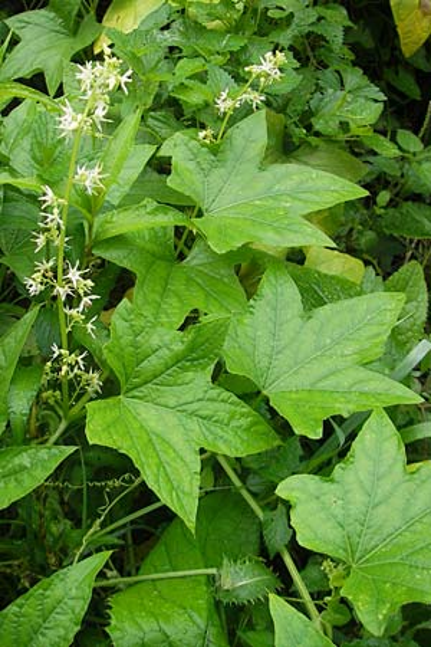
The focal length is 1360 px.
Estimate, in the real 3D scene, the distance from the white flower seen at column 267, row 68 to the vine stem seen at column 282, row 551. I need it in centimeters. Straight line: 23.2 cm.
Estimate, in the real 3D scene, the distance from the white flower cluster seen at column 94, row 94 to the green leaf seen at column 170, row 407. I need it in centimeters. Straight line: 13.3 cm.
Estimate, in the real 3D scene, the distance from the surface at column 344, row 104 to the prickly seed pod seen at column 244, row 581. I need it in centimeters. Straight line: 31.5 cm.
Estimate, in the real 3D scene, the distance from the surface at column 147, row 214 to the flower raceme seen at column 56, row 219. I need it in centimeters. Straight line: 6.9 cm.
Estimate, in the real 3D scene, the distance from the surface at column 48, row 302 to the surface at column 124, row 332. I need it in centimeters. Straight line: 6.6 cm.
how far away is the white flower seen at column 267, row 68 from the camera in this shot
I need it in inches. Roughly 26.0 in.
